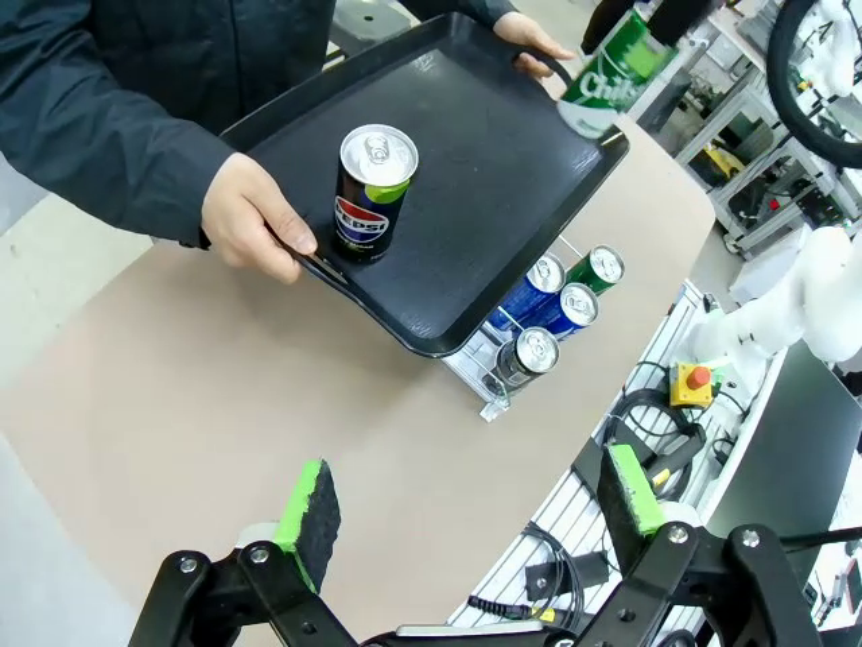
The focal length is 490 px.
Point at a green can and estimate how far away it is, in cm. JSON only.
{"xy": [600, 270], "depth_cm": 55.9}
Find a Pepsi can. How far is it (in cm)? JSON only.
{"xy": [379, 161], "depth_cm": 33.0}
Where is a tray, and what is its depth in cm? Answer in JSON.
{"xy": [504, 178], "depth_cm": 49.0}
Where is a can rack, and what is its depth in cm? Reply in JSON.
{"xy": [474, 363], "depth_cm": 62.4}
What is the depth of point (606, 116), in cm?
37.6
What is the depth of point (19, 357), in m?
1.189
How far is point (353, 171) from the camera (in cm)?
32.2
